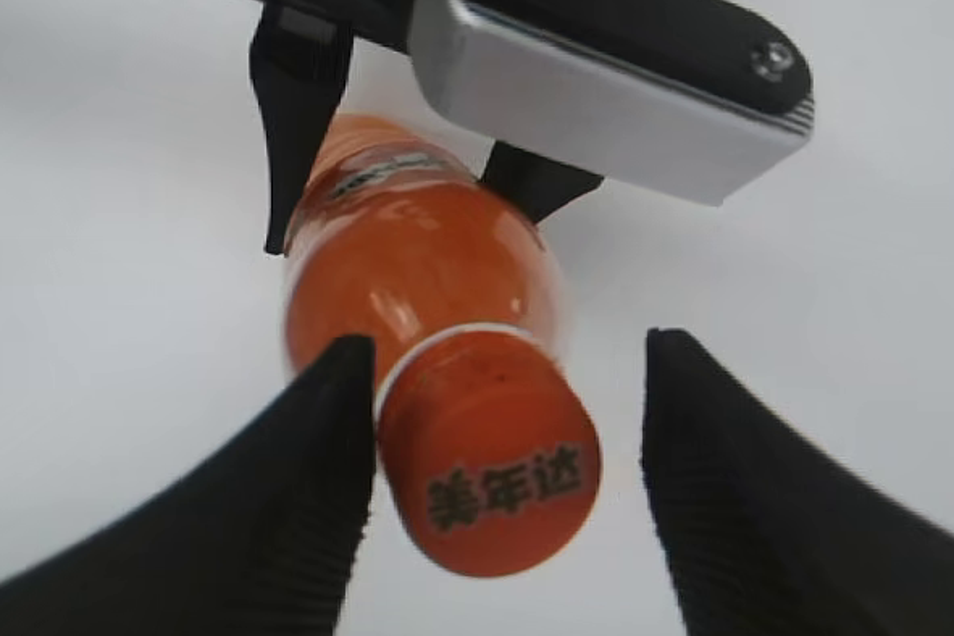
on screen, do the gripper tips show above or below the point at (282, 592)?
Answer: In the image, the gripper tips are above the point at (282, 592).
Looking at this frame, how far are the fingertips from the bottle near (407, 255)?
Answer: Distance is 3.9 cm.
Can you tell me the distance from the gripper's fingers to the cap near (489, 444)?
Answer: 1.7 cm.
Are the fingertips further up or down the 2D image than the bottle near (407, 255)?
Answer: In the 2D image, the fingertips appear further down.
